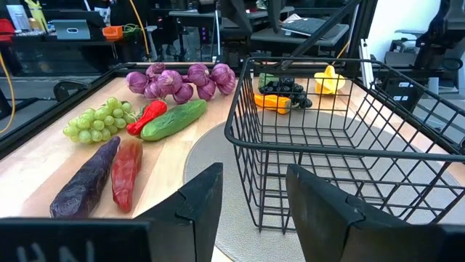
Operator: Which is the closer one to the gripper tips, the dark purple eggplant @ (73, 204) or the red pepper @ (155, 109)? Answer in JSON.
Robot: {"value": "dark purple eggplant"}
